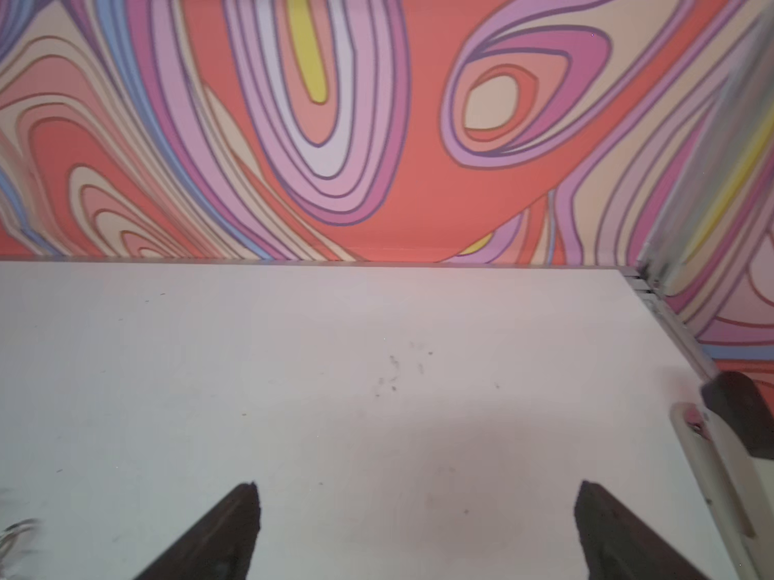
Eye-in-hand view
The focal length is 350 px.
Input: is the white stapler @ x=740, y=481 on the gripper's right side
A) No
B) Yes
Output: B
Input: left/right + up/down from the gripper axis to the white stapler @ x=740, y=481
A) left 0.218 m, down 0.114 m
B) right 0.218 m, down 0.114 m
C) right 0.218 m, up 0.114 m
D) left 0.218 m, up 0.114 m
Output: B
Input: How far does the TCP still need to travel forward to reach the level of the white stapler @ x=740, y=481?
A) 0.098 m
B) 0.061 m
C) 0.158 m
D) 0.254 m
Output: A
